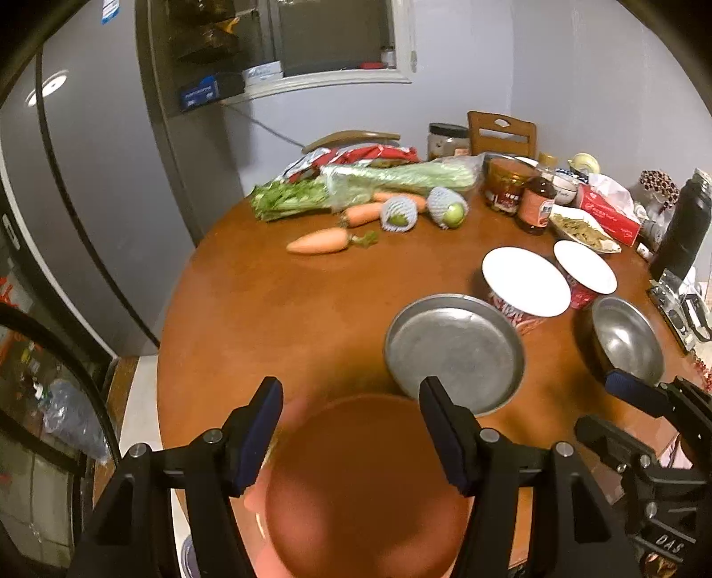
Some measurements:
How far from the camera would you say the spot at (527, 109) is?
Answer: 36.1in
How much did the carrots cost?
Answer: Can't tell from the photo.
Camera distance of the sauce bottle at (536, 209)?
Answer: 14.3in
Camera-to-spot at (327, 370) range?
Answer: 10.0in
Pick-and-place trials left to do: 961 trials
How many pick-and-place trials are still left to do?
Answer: There are 961 trials left to do.
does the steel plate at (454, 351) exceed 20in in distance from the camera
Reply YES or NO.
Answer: NO
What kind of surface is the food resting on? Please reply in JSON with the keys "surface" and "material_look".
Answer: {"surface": "table", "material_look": "brown wood"}
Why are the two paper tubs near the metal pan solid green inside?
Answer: They aren't; they're white inside.
